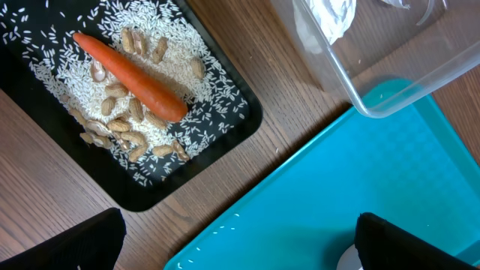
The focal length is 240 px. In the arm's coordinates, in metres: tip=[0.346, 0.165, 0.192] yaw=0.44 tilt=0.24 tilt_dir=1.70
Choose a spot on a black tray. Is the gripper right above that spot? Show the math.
Black tray: pixel (136, 197)
Spot straight below the gripper: (227, 126)
Error right in the picture ~ -0.107 m
Error up in the picture ~ -0.082 m
Picture right, in the arm's axes = (cos(yaw), sin(yaw)) = (cos(0.44), sin(0.44)) = (0.905, 0.426)
Picture up, in the arm's axes = (-sin(yaw), cos(yaw)) = (-0.426, 0.905)
Move = error right * picture right + error up * picture up = -0.107 * (0.905, 0.426) + (-0.082) * (-0.426, 0.905) = (-0.062, -0.120) m
Target = tip + move = (0.346, 0.165) + (-0.062, -0.120) = (0.284, 0.045) m
Distance to move = sqrt((-0.062)**2 + (-0.120)**2) = 0.135 m
Lined up (within 0.02 m)? 0.135 >= 0.02, so no
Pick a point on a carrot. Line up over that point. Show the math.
Carrot: pixel (151, 91)
Spot straight below the gripper: (227, 126)
Error right in the picture ~ -0.078 m
Error up in the picture ~ 0.041 m
Picture right, in the arm's axes = (cos(yaw), sin(yaw)) = (cos(0.44), sin(0.44)) = (0.905, 0.426)
Picture up, in the arm's axes = (-sin(yaw), cos(yaw)) = (-0.426, 0.905)
Move = error right * picture right + error up * picture up = -0.078 * (0.905, 0.426) + 0.041 * (-0.426, 0.905) = (-0.088, 0.004) m
Target = tip + move = (0.346, 0.165) + (-0.088, 0.004) = (0.258, 0.169) m
Distance to move = sqrt((-0.088)**2 + 0.004**2) = 0.088 m
Lined up to begin with (within 0.02 m)? 0.088 >= 0.02, so no
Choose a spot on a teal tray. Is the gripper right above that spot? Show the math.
Teal tray: pixel (391, 167)
Spot straight below the gripper: (227, 126)
Error right in the picture ~ 0.210 m
Error up in the picture ~ -0.055 m
Picture right, in the arm's axes = (cos(yaw), sin(yaw)) = (cos(0.44), sin(0.44)) = (0.905, 0.426)
Picture up, in the arm's axes = (-sin(yaw), cos(yaw)) = (-0.426, 0.905)
Move = error right * picture right + error up * picture up = 0.210 * (0.905, 0.426) + (-0.055) * (-0.426, 0.905) = (0.213, 0.040) m
Target = tip + move = (0.346, 0.165) + (0.213, 0.040) = (0.559, 0.205) m
Distance to move = sqrt(0.213**2 + 0.040**2) = 0.217 m
Lined up (within 0.02 m)? 0.217 >= 0.02, so no
